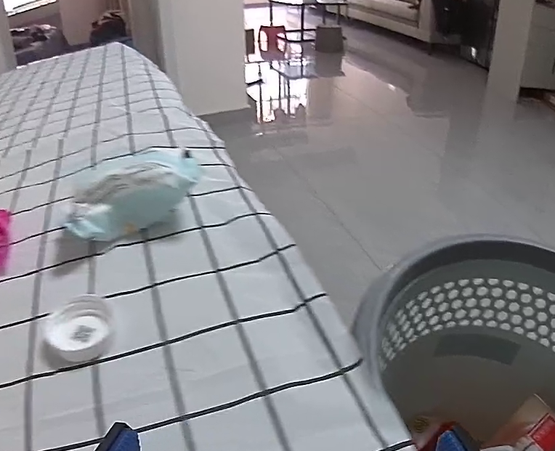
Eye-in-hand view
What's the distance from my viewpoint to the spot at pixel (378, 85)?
Approx. 3.08 meters.

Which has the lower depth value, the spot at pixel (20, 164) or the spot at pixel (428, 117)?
The spot at pixel (20, 164).

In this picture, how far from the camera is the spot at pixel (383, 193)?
Approx. 1.81 meters.

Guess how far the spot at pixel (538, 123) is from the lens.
Approx. 2.70 meters.

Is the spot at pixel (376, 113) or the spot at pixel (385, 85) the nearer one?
The spot at pixel (376, 113).

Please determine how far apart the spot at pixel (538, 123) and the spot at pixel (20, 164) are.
Approx. 3.17 meters.

